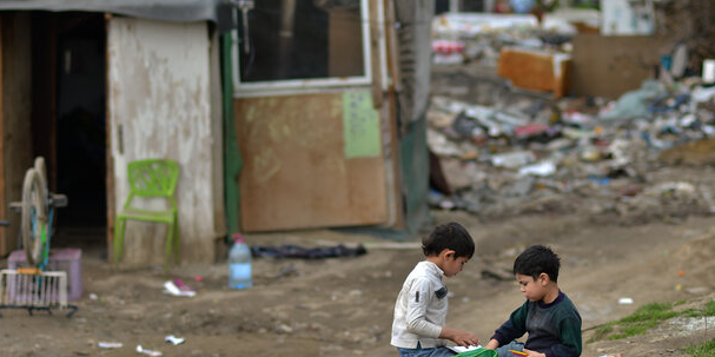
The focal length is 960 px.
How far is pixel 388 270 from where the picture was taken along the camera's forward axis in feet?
30.1

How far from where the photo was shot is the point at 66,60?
13.1 metres

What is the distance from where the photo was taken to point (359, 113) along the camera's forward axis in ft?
32.8

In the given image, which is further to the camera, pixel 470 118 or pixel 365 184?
pixel 470 118

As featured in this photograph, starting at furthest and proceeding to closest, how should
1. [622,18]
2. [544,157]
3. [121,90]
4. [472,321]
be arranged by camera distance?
1. [622,18]
2. [544,157]
3. [121,90]
4. [472,321]

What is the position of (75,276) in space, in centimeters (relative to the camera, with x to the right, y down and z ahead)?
(-231, 80, 788)

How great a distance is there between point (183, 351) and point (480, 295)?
285cm

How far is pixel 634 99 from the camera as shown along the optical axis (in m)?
16.4

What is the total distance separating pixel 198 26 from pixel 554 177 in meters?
6.78

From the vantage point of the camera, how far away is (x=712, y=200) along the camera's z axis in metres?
12.3

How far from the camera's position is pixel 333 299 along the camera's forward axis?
8.31 m

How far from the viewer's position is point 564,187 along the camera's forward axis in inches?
525

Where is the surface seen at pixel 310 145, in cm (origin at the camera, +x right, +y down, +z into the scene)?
(-49, -35, 1007)

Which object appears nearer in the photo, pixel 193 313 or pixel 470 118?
pixel 193 313

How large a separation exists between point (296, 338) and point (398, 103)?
3736 millimetres

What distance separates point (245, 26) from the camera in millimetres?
9543

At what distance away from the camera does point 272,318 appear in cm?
768

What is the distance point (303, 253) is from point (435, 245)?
5.14 meters

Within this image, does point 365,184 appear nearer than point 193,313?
No

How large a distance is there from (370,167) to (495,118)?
23.2 feet

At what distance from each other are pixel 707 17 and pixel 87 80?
10106 millimetres

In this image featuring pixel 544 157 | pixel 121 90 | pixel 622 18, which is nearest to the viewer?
pixel 121 90

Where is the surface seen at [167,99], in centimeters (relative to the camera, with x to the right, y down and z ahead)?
(-178, -74, 897)
